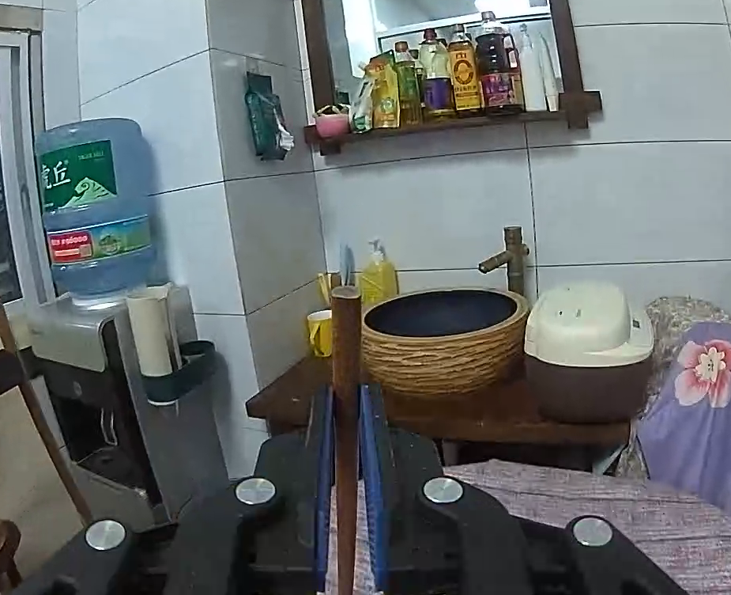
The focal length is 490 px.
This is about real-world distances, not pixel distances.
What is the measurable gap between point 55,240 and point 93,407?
0.40 m

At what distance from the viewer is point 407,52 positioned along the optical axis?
1.08m

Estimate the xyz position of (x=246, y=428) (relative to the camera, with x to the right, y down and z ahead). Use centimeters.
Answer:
(-29.0, 32.6, 114.9)

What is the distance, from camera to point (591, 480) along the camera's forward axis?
1.990 feet

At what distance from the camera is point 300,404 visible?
3.291ft

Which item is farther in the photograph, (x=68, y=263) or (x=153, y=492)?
(x=153, y=492)

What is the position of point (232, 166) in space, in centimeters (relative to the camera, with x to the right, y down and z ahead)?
(-28.9, -28.5, 100.9)

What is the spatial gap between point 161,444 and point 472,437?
680 millimetres

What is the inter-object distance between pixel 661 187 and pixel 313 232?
3.047ft

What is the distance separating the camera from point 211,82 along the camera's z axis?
932 mm

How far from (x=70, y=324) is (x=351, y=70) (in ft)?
3.15

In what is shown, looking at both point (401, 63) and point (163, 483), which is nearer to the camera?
point (163, 483)

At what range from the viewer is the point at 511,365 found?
3.073 ft

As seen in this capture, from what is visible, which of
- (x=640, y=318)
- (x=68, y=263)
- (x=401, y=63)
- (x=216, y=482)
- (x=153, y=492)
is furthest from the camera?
(x=216, y=482)

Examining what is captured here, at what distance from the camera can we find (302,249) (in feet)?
4.20

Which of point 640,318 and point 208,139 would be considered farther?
point 208,139

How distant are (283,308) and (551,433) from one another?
700mm

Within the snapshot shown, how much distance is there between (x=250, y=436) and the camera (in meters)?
1.16

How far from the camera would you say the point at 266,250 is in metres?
1.13

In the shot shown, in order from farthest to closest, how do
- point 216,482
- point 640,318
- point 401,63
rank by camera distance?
point 216,482 → point 401,63 → point 640,318

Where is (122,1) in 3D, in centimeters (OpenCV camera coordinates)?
(-62.2, -75.6, 96.5)

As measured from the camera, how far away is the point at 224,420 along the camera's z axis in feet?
3.85

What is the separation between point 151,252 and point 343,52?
29.17 inches
